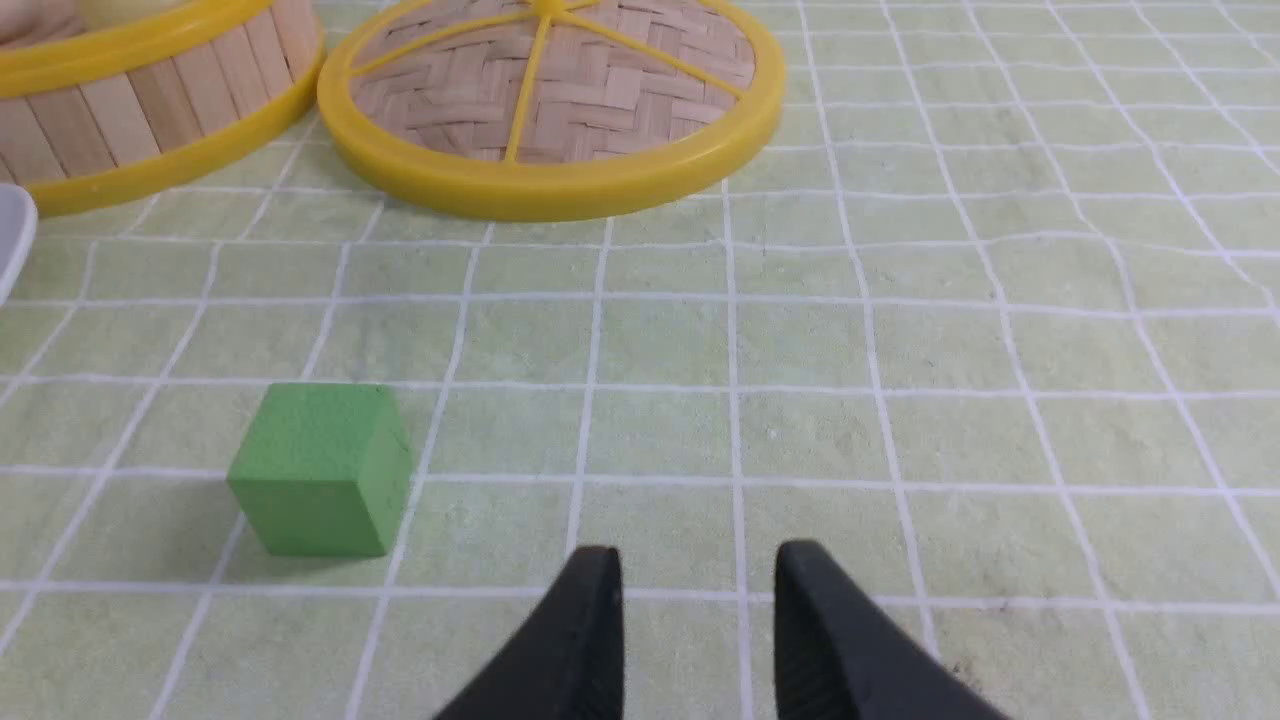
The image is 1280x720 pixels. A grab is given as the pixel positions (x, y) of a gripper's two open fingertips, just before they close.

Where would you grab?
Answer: [[258, 613], [411, 395]]

